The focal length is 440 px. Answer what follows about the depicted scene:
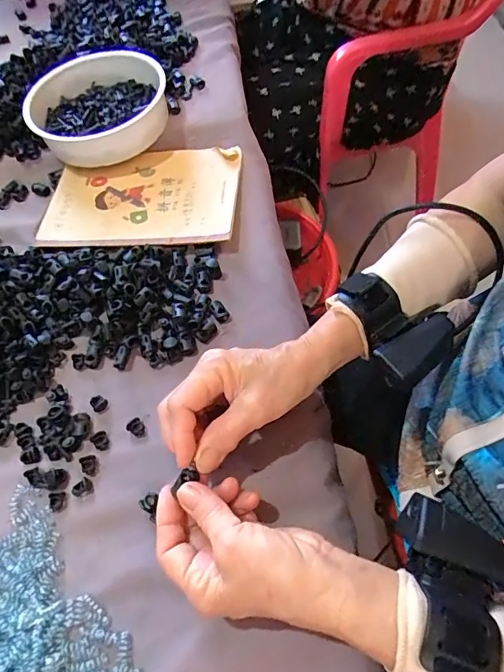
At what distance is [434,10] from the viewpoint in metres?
0.660

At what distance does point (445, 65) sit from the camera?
2.389ft

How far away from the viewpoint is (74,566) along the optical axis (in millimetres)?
315

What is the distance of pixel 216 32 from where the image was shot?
635mm

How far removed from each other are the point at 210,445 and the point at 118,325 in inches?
6.44

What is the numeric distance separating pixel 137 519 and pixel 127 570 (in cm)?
3.3

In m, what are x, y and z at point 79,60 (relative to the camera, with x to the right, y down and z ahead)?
(-0.214, -0.342, 0.548)

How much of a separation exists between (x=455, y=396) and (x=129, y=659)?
278mm

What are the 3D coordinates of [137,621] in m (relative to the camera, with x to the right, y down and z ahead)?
(-0.076, 0.191, 0.294)

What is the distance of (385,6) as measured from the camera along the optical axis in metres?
0.672

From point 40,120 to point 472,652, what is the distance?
0.632 metres

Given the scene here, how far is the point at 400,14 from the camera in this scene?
0.677 m

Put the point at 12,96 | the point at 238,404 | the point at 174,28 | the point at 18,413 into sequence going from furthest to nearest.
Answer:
the point at 174,28
the point at 12,96
the point at 18,413
the point at 238,404

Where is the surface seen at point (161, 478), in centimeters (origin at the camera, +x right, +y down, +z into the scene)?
(-6.9, 10.9, 33.7)

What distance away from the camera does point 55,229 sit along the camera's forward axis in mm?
470

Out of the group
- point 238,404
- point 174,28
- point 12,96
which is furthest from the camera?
point 174,28

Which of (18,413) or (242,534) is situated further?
(18,413)

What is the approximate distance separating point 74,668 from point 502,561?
27.0 cm

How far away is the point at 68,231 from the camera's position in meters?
0.467

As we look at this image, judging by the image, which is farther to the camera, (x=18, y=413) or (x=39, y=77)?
(x=39, y=77)

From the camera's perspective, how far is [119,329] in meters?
0.400

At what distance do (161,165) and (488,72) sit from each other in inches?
62.56
